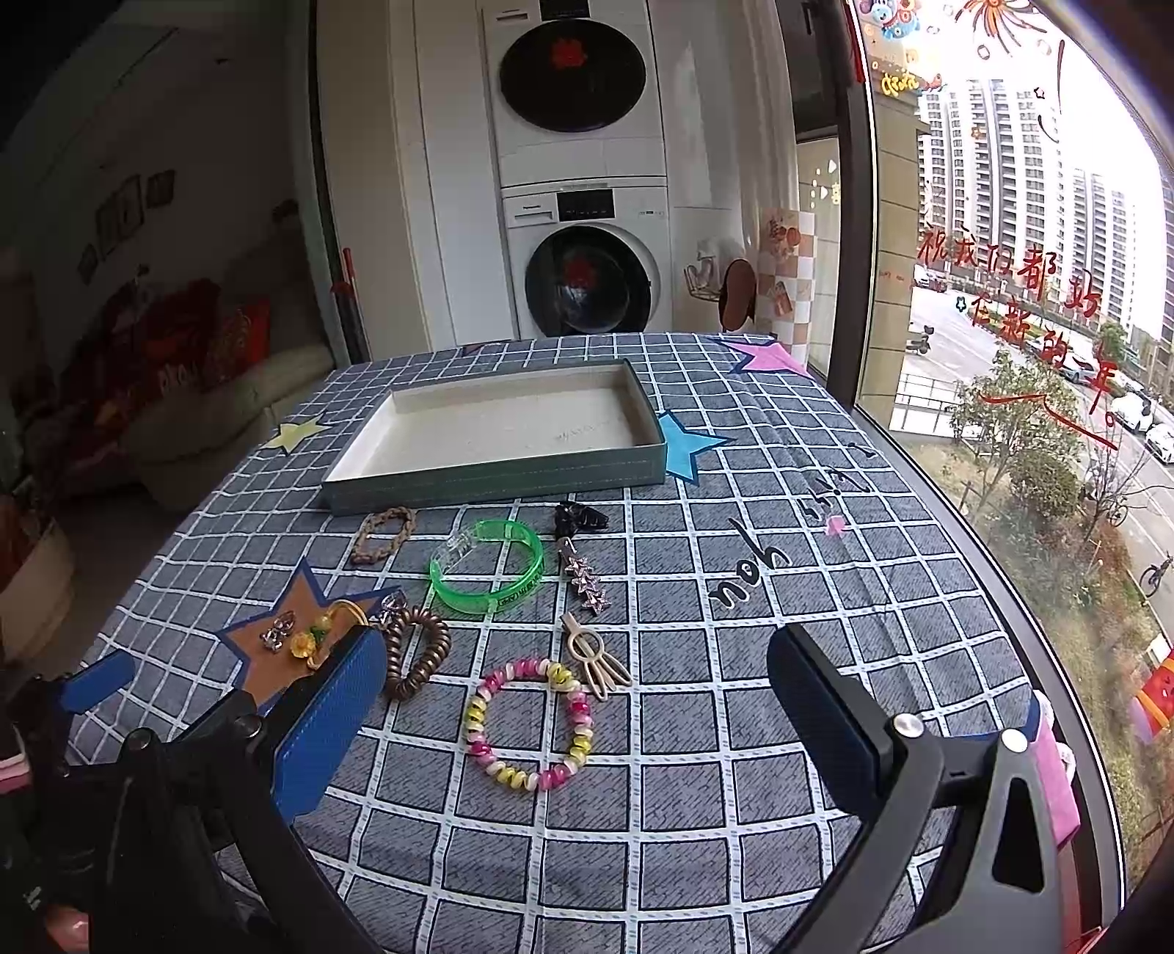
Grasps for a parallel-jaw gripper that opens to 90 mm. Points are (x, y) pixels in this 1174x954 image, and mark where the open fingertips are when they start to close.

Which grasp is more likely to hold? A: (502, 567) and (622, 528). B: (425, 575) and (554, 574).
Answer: B

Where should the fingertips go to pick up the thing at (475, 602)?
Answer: [[423, 586], [553, 547]]

